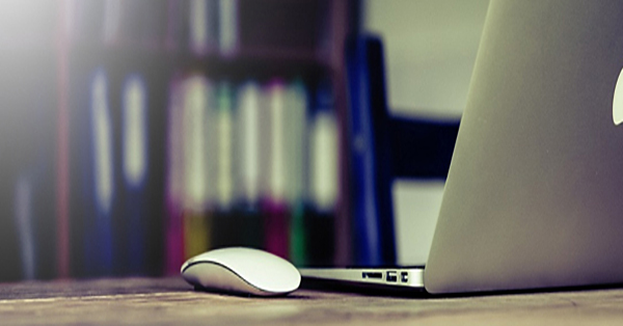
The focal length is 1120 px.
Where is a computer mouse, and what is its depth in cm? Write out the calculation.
Position in the image: (241, 272)
Edge pixels: (182, 267), (300, 277)
Apparent size = √((300 − 182)² + (277 − 267)²) = 118 px
Physical size ≈ 10.2 cm
Depth = focal length × physical size / apparent size = 1120 × 10.2 / 118 = 96.8 cm
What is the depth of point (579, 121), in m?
0.938
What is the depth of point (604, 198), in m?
0.973
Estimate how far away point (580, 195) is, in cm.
95.6
